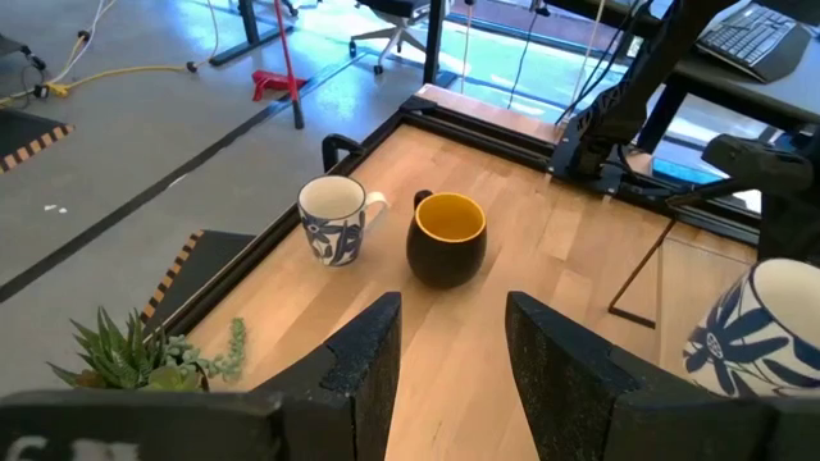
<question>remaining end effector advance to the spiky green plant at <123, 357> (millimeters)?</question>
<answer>216mm</answer>
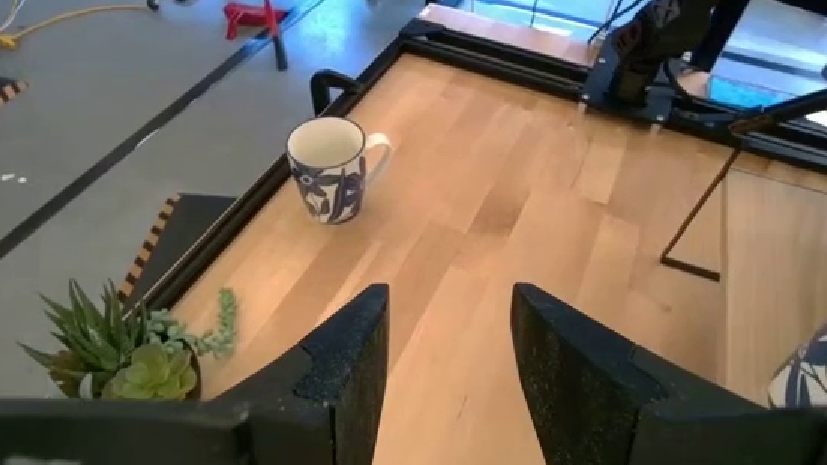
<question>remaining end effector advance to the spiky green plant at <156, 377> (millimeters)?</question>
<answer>227mm</answer>
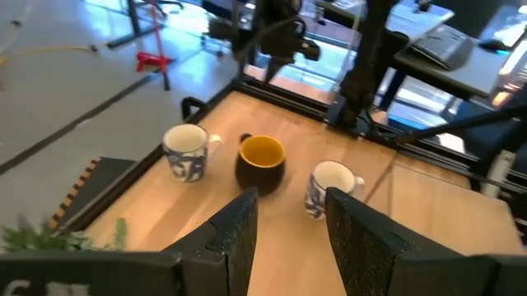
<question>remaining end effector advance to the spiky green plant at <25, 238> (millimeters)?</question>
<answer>189mm</answer>
